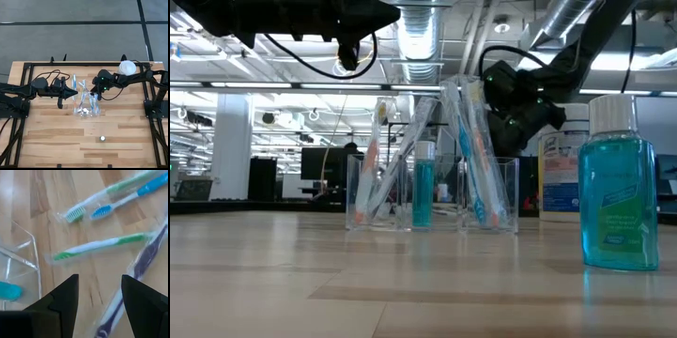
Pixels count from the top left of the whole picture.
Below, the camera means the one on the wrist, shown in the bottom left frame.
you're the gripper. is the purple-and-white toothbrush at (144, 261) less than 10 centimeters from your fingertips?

yes

